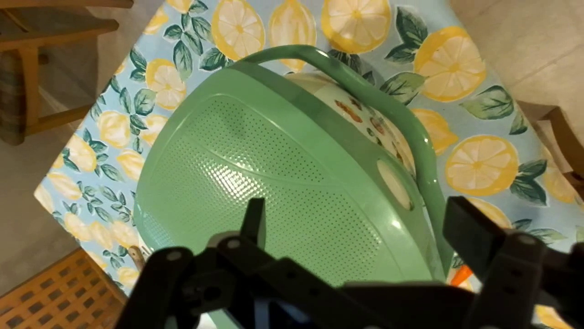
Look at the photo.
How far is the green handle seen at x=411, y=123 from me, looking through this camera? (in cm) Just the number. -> 32.0
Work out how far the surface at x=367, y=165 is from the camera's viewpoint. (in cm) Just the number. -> 21.9
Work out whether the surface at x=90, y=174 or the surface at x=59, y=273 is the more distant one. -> surface at x=59, y=273
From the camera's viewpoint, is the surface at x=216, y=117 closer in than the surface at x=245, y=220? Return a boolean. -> false
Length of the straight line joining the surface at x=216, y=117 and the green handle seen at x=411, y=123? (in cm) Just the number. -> 18.8
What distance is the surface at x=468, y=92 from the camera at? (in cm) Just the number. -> 37.2
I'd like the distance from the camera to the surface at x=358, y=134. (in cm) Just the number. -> 23.5
